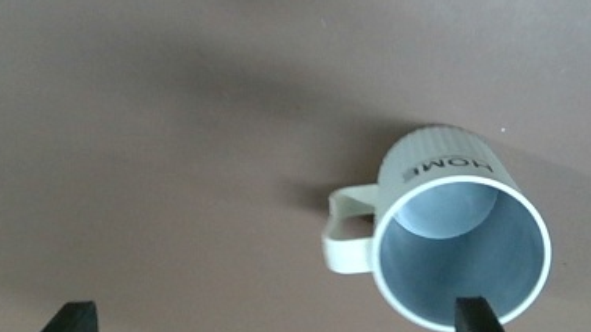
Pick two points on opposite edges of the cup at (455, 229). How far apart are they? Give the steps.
Actual size: about 8.3 cm
Endpoints: (379, 290), (514, 183)
Apparent size = sqrt((514 - 379)^2 + (290 - 183)^2) = 172 px
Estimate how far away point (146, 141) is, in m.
0.388
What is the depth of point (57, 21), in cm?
37.5
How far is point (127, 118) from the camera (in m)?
0.386
